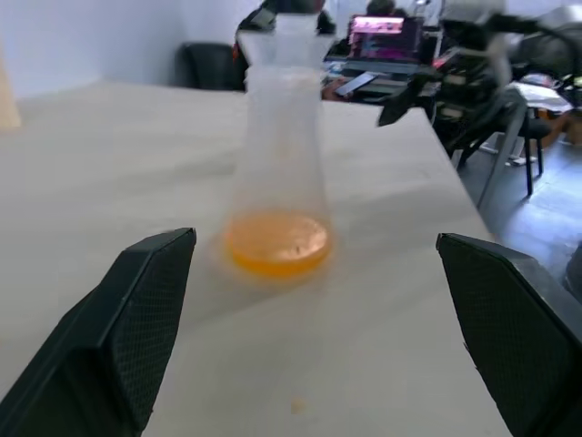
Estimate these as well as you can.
Measured from the camera, pixel (173, 271) is 8.3 cm away.
Pixel (131, 320) has a depth from the camera of 6.2 cm.
Between pixel (166, 287) and pixel (173, 271), the distance is 0.5 cm.
